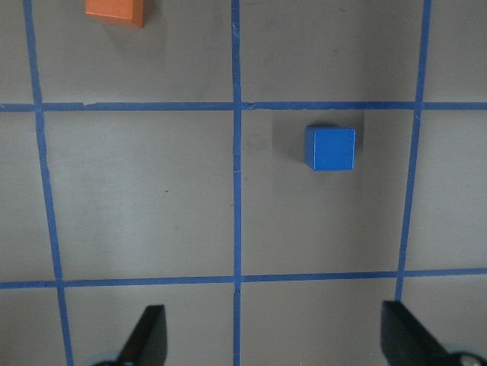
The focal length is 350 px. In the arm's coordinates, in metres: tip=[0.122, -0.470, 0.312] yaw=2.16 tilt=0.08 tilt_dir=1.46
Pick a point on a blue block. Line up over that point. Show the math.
Blue block: at (330, 145)
Spot straight below the gripper: (241, 191)
Offset right in the image: about 0.104 m
Offset up in the image: about 0.060 m
Image right, in the arm's axes = (cos(yaw), sin(yaw)) = (cos(2.16), sin(2.16)) = (-0.556, 0.831)
Image up, in the arm's axes = (-sin(yaw), cos(yaw)) = (-0.831, -0.556)
Move = offset right * image right + offset up * image up = 0.104 * (-0.556, 0.831) + 0.060 * (-0.831, -0.556) = (-0.108, 0.053) m
Target = tip + move = (0.122, -0.470) + (-0.108, 0.053) = (0.014, -0.417) m
Length of the move = sqrt((-0.108)^2 + 0.053^2) = 0.120 m
Lined up already (within 0.02 m)? 0.120 >= 0.02, so no
